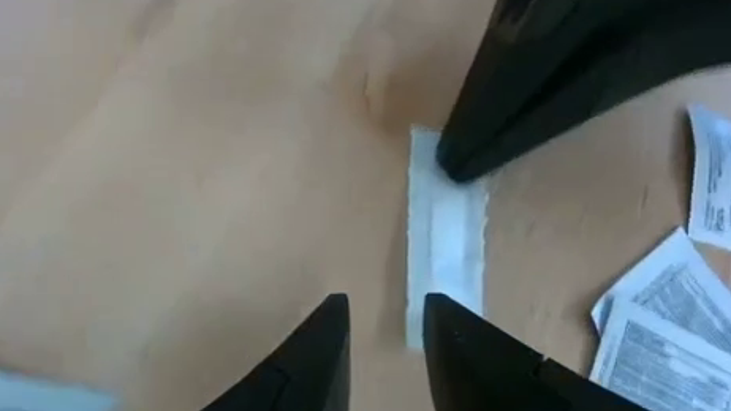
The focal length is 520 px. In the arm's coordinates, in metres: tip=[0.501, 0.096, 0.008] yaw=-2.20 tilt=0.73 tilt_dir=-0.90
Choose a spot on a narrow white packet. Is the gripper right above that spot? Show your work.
Narrow white packet: at (448, 204)
Going straight down, the gripper lands at: (380, 334)
Gap right in the image ≈ 0.019 m
Gap up in the image ≈ 0.035 m
Image right, in the arm's axes = (cos(yaw), sin(yaw)) = (cos(-2.20), sin(-2.20)) = (-0.589, -0.808)
Image up, in the arm's axes = (-sin(yaw), cos(yaw)) = (0.808, -0.589)
Move = gap right · image right + gap up · image up = 0.019 · (-0.589, -0.808) + 0.035 · (0.808, -0.589) = (0.017, -0.036) m
New position = tip + move = (0.501, 0.096) + (0.017, -0.036) = (0.518, 0.060) m
Length of the move = √(0.017² + (-0.036)²) = 0.040 m
Lined up (within 0.02 m)? 0.040 ≥ 0.02, so no
